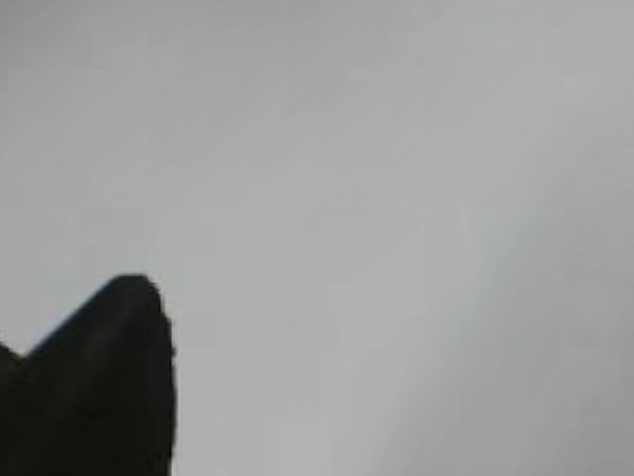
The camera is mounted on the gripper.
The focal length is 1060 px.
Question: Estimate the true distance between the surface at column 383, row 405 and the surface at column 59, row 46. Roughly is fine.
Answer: 176 millimeters

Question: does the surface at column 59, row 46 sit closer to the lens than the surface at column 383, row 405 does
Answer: no

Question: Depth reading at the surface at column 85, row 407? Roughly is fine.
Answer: 96 millimeters

